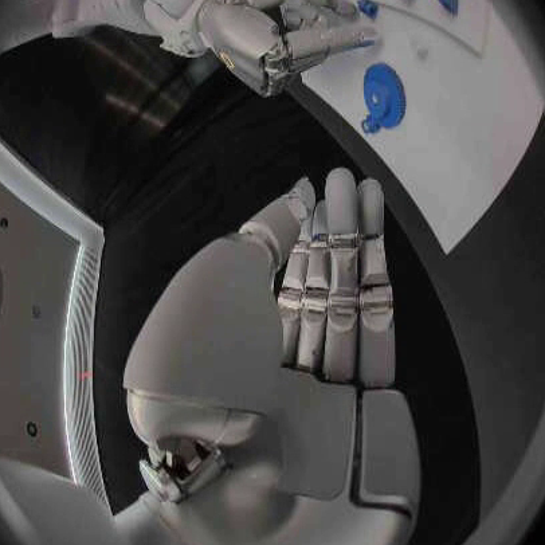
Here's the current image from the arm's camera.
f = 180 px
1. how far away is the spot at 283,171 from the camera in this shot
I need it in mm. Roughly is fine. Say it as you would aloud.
Seven hundred thirty-one millimetres
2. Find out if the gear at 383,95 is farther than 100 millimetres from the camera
Yes
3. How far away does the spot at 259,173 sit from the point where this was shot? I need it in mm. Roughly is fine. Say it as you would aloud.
Seven hundred sixty-nine millimetres
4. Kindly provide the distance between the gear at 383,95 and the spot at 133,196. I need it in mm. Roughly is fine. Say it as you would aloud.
One thousand six hundred sixty-six millimetres
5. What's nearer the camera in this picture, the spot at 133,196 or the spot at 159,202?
The spot at 159,202
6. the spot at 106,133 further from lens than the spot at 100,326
No
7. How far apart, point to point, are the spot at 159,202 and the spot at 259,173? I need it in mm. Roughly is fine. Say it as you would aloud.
Seven hundred twenty millimetres
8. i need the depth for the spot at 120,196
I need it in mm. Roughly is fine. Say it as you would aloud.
One thousand one hundred twenty-nine millimetres
